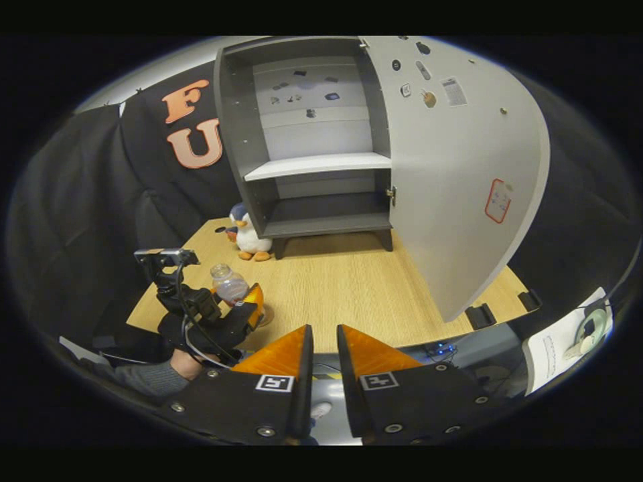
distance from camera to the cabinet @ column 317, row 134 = 28 inches
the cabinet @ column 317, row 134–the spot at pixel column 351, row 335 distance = 32 inches
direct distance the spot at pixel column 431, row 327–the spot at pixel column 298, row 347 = 17 inches
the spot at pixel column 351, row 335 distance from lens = 5 inches
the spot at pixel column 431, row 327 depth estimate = 15 inches
